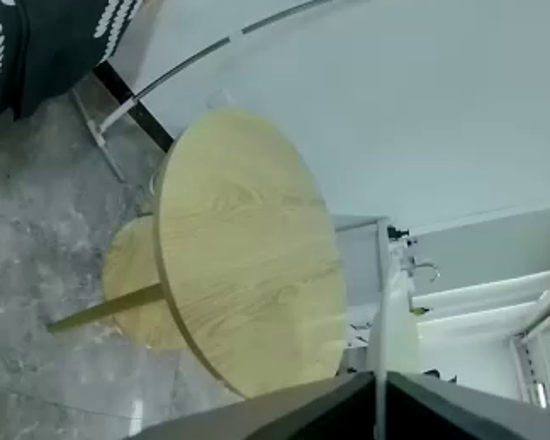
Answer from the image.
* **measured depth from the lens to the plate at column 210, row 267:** not found
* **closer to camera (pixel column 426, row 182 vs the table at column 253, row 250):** the table at column 253, row 250
